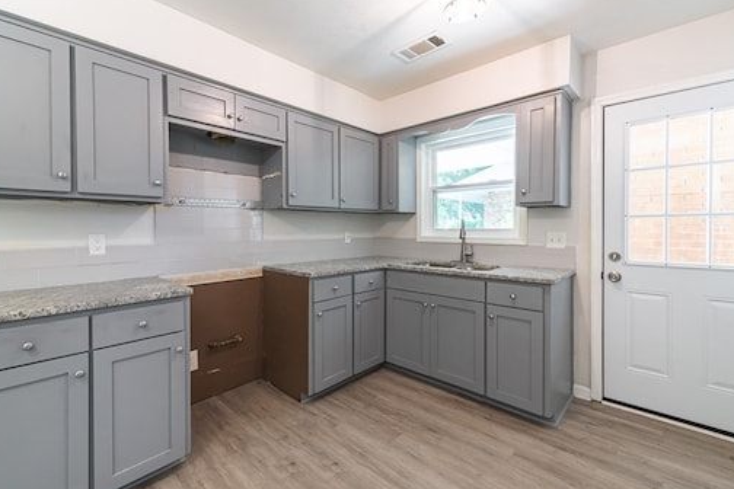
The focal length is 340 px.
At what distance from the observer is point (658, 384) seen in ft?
7.60

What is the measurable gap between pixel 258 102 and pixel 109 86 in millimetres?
902

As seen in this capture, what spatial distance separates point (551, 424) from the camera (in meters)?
2.21

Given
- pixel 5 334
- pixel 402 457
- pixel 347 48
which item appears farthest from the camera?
pixel 347 48

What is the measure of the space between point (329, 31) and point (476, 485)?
9.04 feet

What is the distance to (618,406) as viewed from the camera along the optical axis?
8.05 feet

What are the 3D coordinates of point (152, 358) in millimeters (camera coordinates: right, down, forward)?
(-1039, 546, 1617)

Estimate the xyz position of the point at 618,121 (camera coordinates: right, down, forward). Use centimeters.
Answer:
(175, -87, 237)

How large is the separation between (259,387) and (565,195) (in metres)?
2.71

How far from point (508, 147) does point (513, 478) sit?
2.33 m

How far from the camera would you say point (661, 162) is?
7.37ft

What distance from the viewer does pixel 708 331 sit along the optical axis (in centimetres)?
215

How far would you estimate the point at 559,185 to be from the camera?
2.38m

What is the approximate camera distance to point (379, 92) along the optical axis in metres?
3.22

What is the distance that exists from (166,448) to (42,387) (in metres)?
0.64

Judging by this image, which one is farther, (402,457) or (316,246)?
(316,246)

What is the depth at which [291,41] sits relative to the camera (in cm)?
231

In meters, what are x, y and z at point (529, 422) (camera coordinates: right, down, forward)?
(1.04, 1.14, 2.26)

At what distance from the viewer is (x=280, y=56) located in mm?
2496

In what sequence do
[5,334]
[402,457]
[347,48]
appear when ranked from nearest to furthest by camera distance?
[5,334] → [402,457] → [347,48]

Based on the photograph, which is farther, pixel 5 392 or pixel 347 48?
pixel 347 48

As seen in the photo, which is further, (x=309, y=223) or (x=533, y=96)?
(x=309, y=223)

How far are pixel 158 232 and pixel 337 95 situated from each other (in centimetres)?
185
